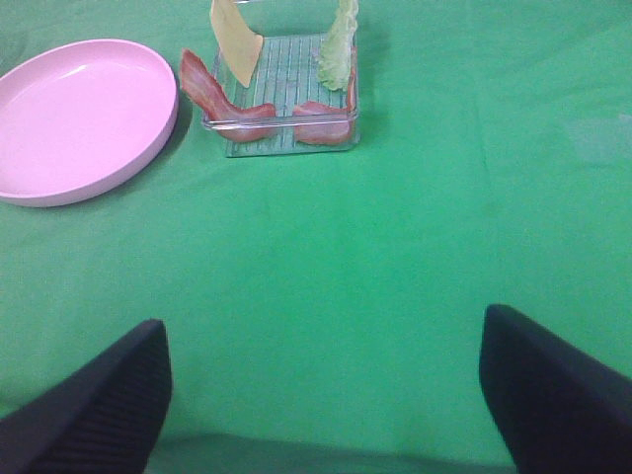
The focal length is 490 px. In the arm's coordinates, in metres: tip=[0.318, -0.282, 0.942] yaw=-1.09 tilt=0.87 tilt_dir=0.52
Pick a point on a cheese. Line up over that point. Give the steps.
Cheese: at (236, 40)
Where the gripper would land: (325, 436)
Error right in the image ≈ -0.081 m
Error up in the image ≈ 0.362 m
Image right, in the arm's axes = (cos(yaw), sin(yaw)) = (cos(-1.09), sin(-1.09)) = (0.462, -0.887)
Image up, in the arm's axes = (-sin(yaw), cos(yaw)) = (0.887, 0.462)
Move = error right × image right + error up × image up = -0.081 × (0.462, -0.887) + 0.362 × (0.887, 0.462) = (0.284, 0.239) m
Goal = tip + move = (0.318, -0.282) + (0.284, 0.239) = (0.602, -0.043) m
Distance to move = √(0.284² + 0.239²) = 0.371 m
Already lined up (within 0.02 m)? 0.371 ≥ 0.02, so no
